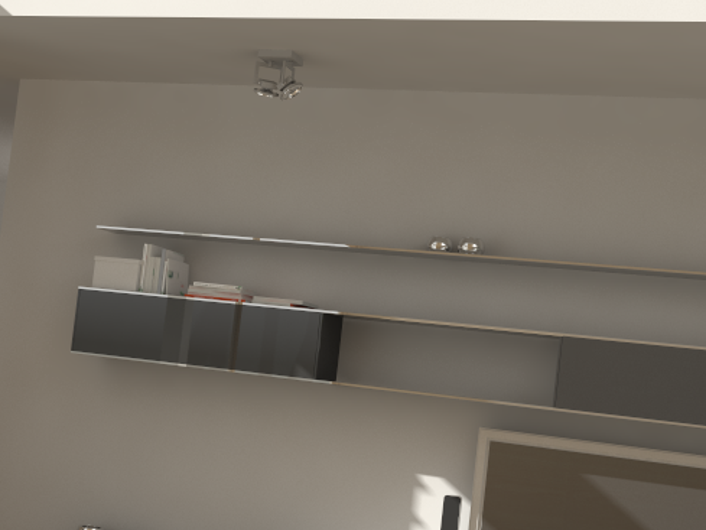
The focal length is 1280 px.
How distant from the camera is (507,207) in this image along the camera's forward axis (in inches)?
222

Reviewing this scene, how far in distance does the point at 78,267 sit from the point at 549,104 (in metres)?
2.37

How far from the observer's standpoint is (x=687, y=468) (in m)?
5.22

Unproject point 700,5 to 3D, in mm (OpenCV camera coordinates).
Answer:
(1157, -867, 4417)

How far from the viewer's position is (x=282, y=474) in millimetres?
5785

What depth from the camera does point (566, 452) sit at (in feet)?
17.6

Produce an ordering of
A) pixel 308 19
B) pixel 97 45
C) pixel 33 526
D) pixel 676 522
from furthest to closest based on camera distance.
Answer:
pixel 33 526, pixel 97 45, pixel 676 522, pixel 308 19

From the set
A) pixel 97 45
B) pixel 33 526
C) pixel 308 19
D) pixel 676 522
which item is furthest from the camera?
pixel 33 526

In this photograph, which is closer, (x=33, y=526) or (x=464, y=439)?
(x=464, y=439)

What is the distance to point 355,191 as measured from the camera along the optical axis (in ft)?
19.2

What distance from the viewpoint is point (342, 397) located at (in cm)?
575

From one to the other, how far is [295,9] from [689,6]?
1405mm

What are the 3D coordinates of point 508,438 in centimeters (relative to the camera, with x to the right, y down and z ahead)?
(65, 73, 543)

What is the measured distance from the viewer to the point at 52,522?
6.08 m

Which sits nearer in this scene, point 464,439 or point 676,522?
point 676,522

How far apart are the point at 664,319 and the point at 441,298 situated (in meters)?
0.94

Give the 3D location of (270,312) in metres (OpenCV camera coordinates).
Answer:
(-0.36, 0.21, 5.57)

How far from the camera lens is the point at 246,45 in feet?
17.4

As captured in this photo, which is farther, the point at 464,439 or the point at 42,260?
the point at 42,260

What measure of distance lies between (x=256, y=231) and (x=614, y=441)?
6.08ft

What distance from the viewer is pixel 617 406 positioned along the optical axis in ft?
16.8

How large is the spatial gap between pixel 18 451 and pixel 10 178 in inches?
54.1

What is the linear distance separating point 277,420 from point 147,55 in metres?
1.74
